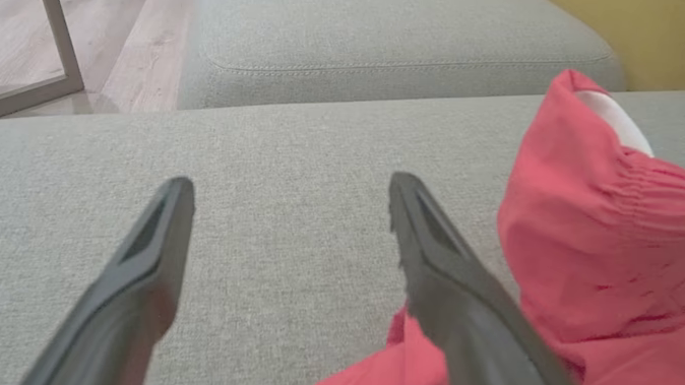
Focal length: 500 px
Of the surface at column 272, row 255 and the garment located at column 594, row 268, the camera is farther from the surface at column 272, row 255.
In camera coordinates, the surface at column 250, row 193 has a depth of 295 millimeters.
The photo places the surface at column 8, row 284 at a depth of 231 millimeters.
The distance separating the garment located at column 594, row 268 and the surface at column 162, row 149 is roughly 272 millimeters.
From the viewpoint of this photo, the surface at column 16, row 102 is 1043 millimeters away.
